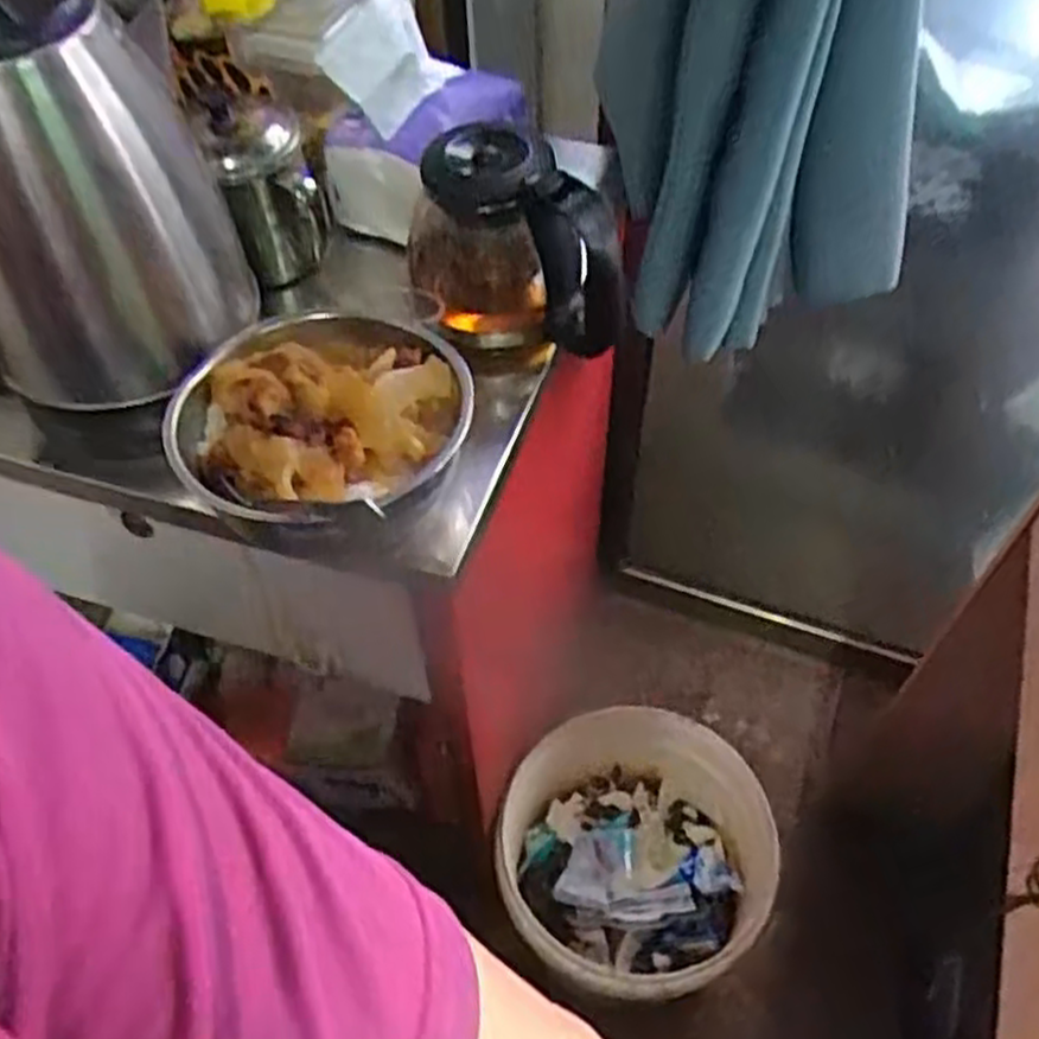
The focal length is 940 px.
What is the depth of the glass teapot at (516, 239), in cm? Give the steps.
Edges: (506, 123), (506, 350)
True size: about 13.8 cm
Size in pixels = 350 - 123 = 227 px
Depth = focal length * true size / size in pixels = 940 * 13.8 / 227 = 57.1 cm
